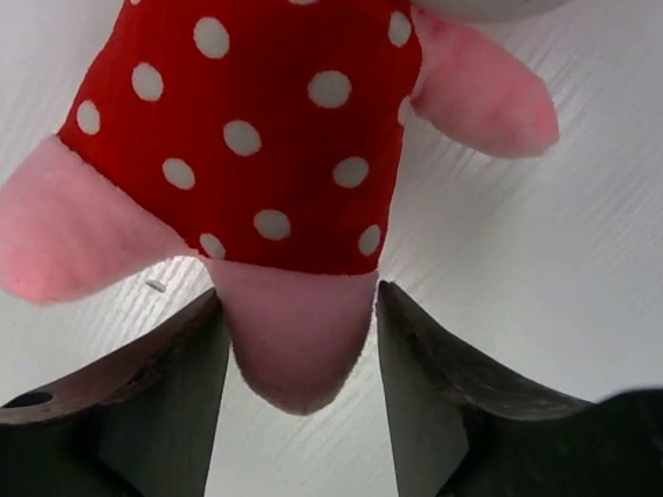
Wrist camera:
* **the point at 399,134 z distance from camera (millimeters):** 117
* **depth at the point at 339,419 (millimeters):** 213
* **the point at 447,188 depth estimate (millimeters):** 180
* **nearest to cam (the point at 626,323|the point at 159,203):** point at 159,203
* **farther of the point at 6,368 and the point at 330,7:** point at 6,368
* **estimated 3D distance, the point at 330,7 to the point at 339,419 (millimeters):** 162
